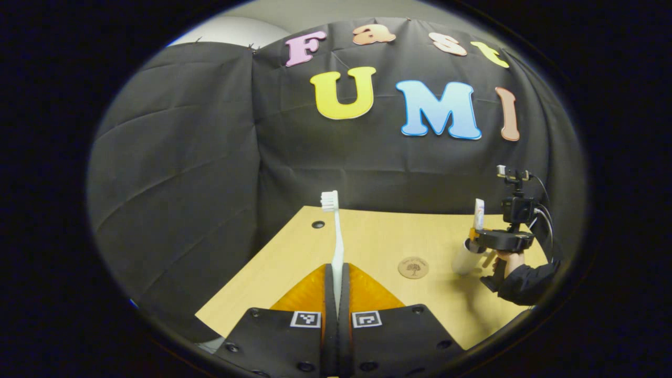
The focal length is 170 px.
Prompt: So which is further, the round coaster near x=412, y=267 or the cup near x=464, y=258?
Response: The round coaster, by depth.

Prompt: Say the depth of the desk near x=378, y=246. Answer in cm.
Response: Roughly 62.3 cm.

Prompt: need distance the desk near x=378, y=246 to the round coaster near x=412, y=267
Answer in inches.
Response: Approximately 7.0 in.

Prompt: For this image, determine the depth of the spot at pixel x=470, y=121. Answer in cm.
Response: The spot at pixel x=470, y=121 sits about 54.5 cm away.

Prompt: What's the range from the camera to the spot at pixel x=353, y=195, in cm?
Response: I'd estimate 93.1 cm.

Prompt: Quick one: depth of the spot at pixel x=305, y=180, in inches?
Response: 39.3 in or so.

